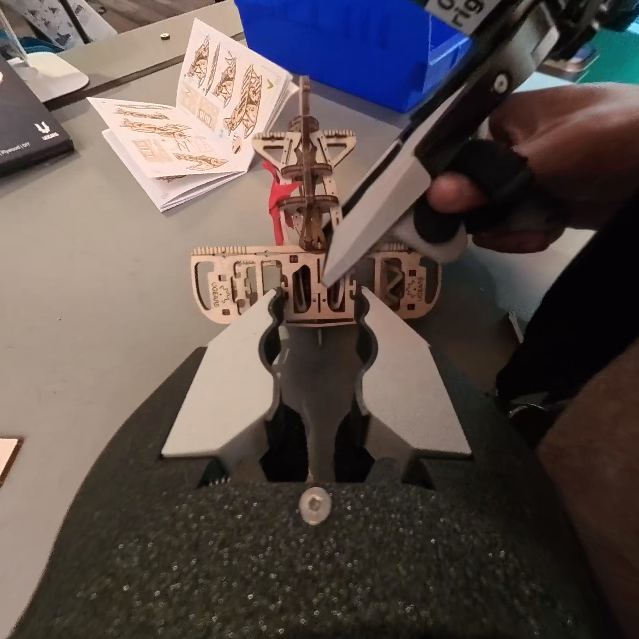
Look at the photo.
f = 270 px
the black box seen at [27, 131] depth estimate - 0.257 m
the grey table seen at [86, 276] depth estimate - 0.211 m
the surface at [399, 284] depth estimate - 0.148 m
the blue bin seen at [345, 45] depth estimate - 0.298 m
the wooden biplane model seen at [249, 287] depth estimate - 0.143 m
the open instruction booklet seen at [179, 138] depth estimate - 0.274 m
